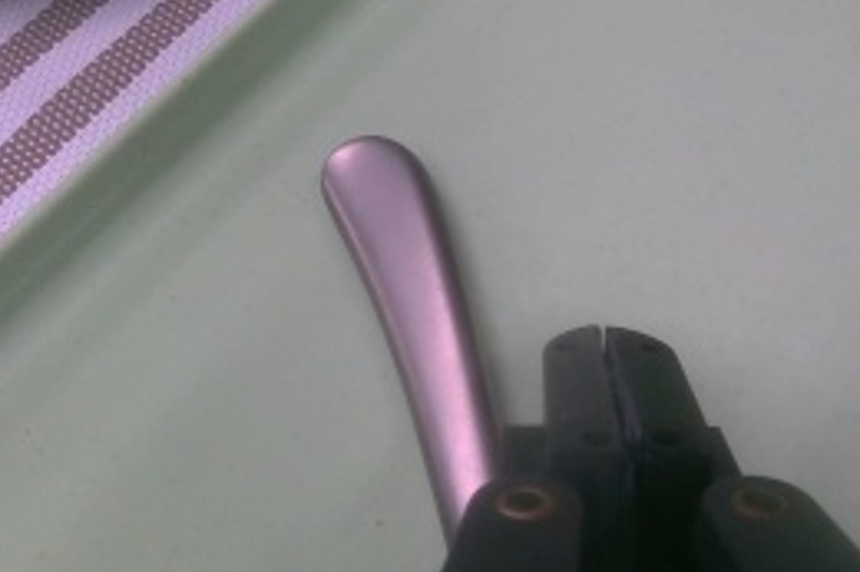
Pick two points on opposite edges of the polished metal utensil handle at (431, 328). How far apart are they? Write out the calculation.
Real size ≈ 1.4 cm
Edges: (387, 344), (468, 315)
Apparent size = √((468 − 387)² + (344 − 315)²) = 86 px
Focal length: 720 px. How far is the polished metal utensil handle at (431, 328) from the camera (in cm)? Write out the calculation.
Distance = focal length × real size / apparent size = 720 × 1.4 / 86 = 11.7 cm
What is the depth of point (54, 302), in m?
0.13
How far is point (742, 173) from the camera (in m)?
0.13
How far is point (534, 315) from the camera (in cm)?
12.3
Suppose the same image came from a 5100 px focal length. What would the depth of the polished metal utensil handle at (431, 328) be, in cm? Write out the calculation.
Distance = focal length × real size / apparent size = 5100 × 1.4 / 86 = 83.0 cm
